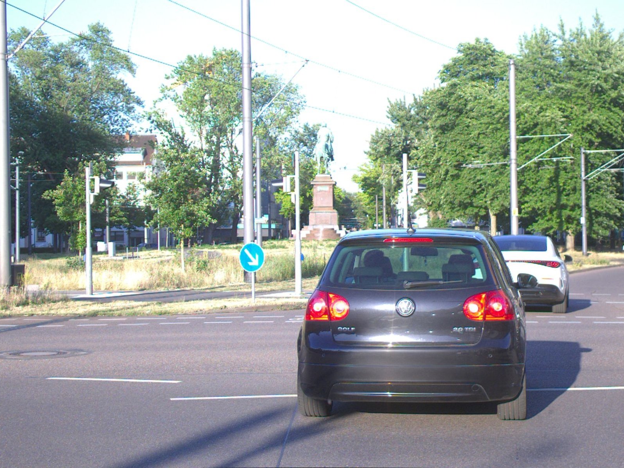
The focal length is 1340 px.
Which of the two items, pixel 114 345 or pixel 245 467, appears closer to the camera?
pixel 245 467

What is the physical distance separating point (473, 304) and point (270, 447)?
171 cm

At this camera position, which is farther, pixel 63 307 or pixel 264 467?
pixel 63 307

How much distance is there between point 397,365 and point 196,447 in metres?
1.50

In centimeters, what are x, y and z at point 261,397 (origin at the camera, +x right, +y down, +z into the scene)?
(-44, 142, 1167)

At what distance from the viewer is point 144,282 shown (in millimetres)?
36958

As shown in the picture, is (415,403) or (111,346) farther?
(111,346)

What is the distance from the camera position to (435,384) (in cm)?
917

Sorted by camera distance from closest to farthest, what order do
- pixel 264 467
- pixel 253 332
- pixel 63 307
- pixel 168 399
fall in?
pixel 264 467 → pixel 168 399 → pixel 253 332 → pixel 63 307

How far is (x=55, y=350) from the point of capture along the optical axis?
662 inches

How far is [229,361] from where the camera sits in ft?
48.9

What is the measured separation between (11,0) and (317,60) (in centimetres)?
1568

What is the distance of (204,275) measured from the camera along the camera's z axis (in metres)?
41.3

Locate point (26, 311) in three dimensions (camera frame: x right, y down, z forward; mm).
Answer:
(-5554, 1505, 25963)

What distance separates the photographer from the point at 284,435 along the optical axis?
954 cm

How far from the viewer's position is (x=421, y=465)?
8434mm

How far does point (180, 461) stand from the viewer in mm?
8541

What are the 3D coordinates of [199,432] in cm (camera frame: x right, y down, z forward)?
(-82, 144, 977)

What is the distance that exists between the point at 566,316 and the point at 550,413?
13.1m

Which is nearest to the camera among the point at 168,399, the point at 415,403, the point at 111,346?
the point at 415,403

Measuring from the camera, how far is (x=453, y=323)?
9.22 meters

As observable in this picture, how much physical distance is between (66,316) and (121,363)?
383 inches

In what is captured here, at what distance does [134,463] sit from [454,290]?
2.51 m
